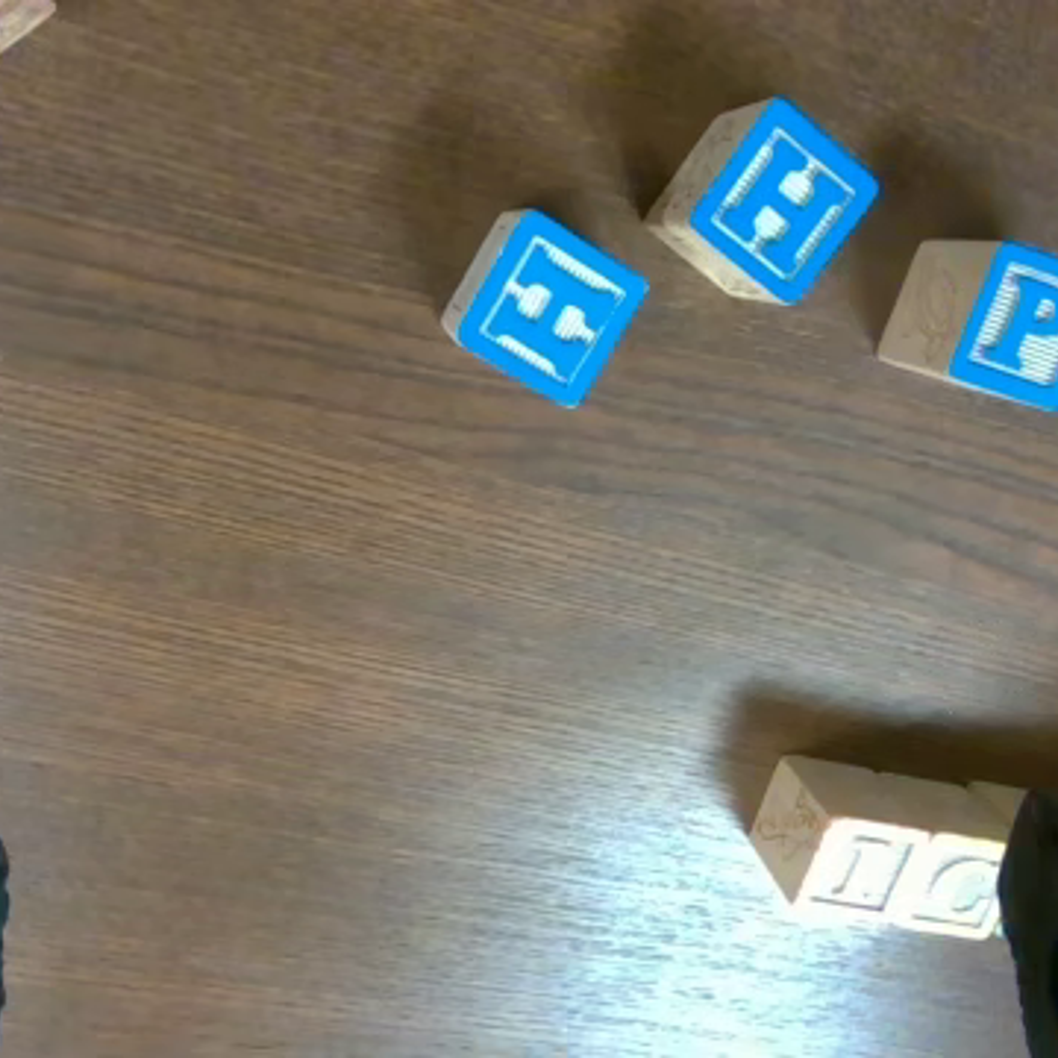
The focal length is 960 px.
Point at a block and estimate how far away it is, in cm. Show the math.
Pixel: (762, 204)
Endpoints: (694, 151), (834, 254)
Apparent size = √((834 - 694)² + (254 - 151)²) = 174 px
Physical size ≈ 3.7 cm
Distance = focal length · physical size / apparent size = 960 · 3.7 / 174 = 20.4 cm
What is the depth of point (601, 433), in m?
0.23
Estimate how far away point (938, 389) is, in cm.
24.2
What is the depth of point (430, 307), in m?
0.22
